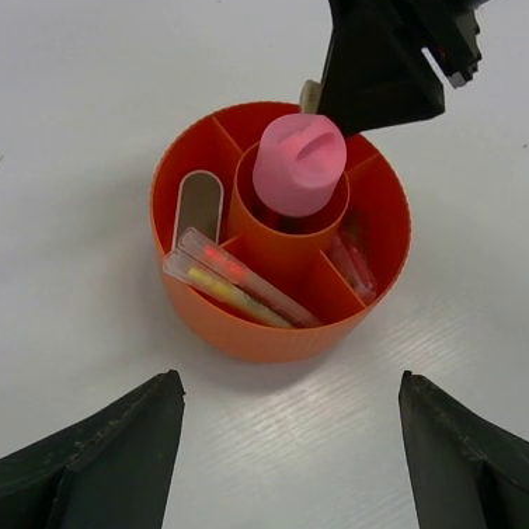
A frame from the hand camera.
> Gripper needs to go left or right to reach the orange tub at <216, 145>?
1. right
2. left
2
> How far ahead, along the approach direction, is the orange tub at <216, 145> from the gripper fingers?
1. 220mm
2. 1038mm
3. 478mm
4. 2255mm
1
